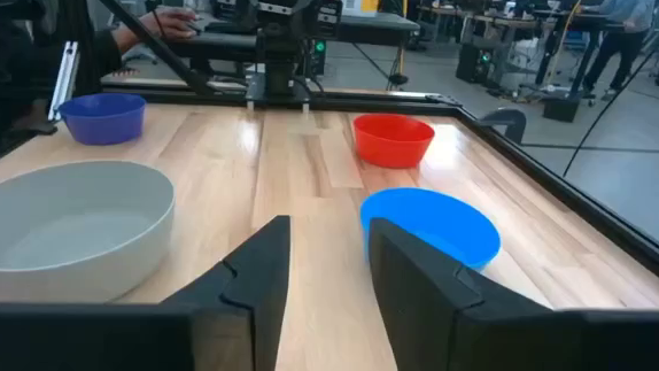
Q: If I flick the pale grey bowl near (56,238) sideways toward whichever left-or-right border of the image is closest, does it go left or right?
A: left
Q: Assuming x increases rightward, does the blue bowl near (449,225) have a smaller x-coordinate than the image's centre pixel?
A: no
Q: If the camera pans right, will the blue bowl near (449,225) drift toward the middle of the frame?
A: yes
